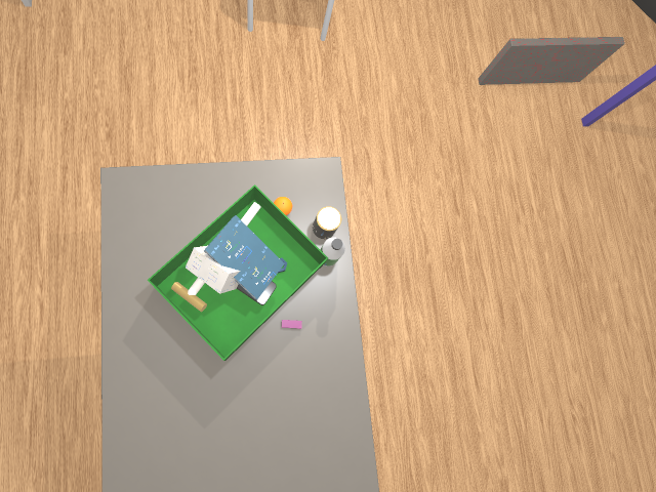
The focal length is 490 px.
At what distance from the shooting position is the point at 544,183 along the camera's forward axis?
2591 millimetres

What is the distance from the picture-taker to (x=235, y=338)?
1419 millimetres

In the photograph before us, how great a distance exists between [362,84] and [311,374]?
1.671 meters

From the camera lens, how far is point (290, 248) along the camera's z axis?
4.935 feet

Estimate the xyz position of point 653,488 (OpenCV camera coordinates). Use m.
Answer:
(1.479, 1.105, 2.320)

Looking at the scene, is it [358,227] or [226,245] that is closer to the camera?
[226,245]

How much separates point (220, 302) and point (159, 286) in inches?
7.31

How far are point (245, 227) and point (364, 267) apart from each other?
1081 millimetres

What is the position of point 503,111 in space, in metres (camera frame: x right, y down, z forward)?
(0.926, -0.712, 2.653)

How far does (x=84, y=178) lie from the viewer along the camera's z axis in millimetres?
2234

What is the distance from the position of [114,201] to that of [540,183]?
81.88 inches

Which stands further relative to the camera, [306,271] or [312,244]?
[306,271]

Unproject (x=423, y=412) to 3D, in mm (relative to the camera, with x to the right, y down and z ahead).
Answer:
(428, 749, 2236)

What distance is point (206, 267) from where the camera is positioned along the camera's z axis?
130.2 centimetres

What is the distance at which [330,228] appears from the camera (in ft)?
4.679

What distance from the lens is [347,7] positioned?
2.654 m

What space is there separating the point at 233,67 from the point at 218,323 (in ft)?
5.101

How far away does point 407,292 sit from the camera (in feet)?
7.708

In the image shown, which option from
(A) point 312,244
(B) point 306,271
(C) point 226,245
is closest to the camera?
(C) point 226,245

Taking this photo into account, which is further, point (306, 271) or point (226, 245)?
point (306, 271)

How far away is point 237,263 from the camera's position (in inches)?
52.04

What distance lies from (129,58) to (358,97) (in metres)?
1.161

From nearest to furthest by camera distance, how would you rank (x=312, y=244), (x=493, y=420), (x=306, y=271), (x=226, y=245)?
1. (x=226, y=245)
2. (x=312, y=244)
3. (x=306, y=271)
4. (x=493, y=420)
